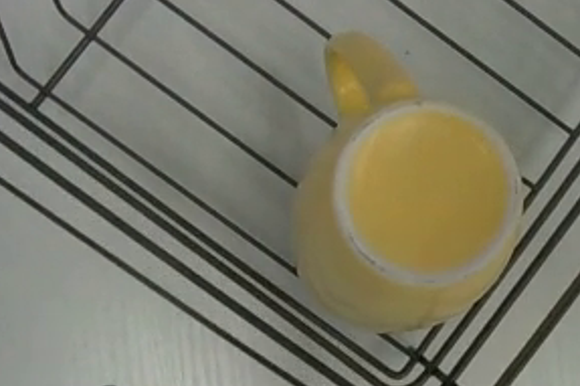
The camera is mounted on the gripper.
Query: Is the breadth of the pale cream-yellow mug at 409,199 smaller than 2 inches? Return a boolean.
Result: false
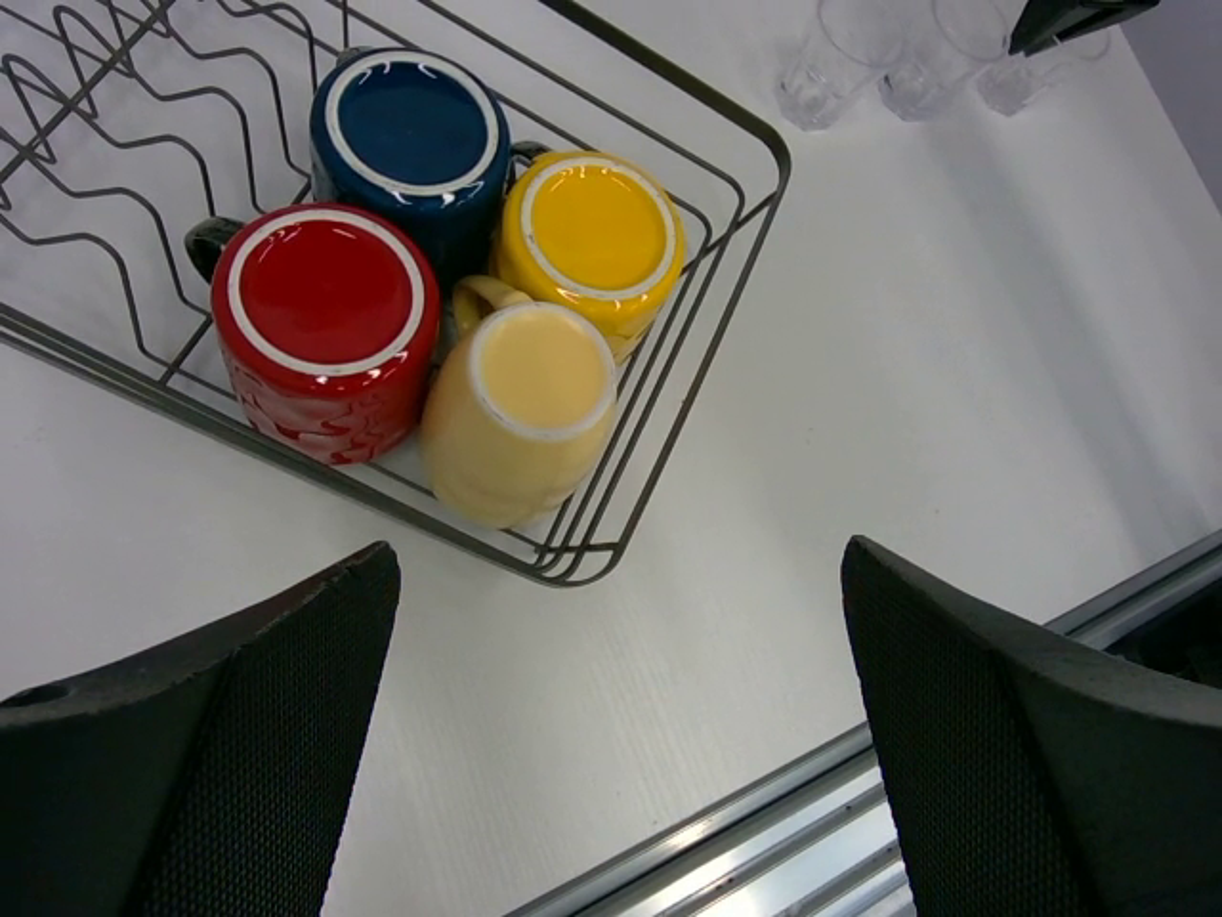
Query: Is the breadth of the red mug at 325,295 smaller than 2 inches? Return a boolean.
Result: false
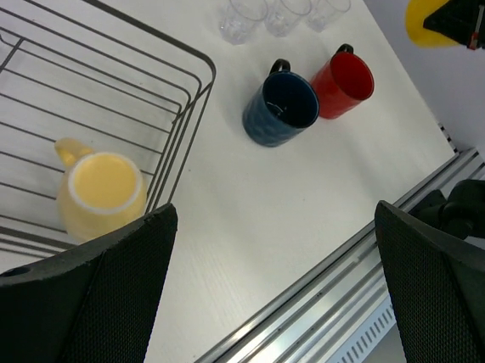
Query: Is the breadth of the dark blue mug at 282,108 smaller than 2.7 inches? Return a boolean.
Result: false
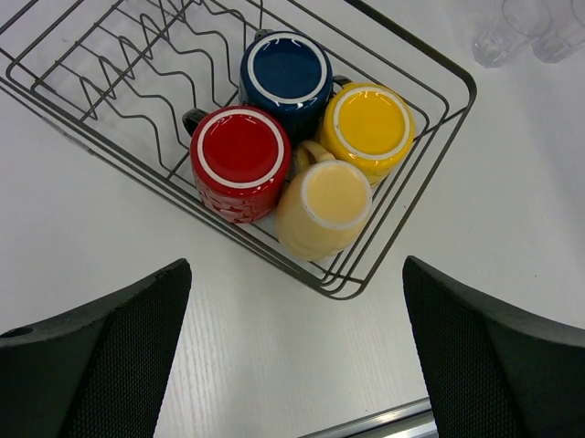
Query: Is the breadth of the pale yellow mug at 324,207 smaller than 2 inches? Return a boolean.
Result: false
